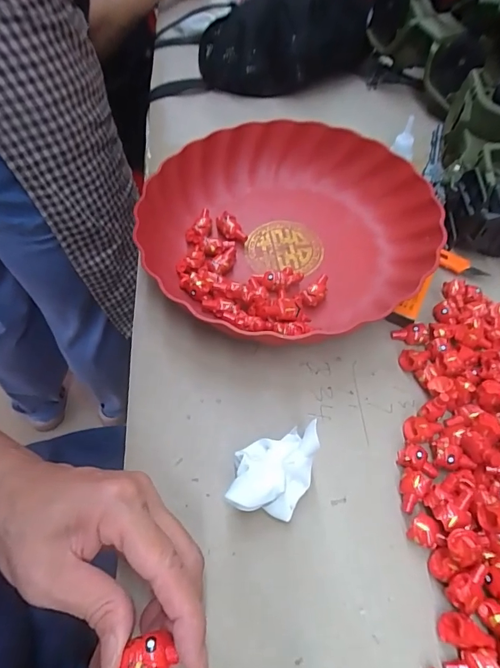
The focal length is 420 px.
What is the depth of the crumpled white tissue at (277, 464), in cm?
25.9
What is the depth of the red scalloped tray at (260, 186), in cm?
36.9
